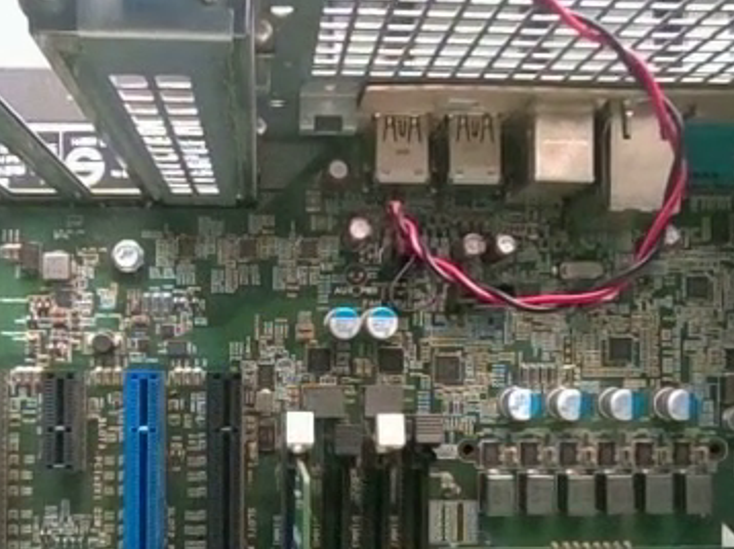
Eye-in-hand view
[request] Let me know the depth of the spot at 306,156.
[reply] About 21 centimeters
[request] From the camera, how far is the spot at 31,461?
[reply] About 20 centimeters
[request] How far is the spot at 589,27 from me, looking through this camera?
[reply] About 12 centimeters
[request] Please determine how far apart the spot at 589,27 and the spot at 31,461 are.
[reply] About 17 centimeters
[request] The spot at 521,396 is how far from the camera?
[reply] About 21 centimeters
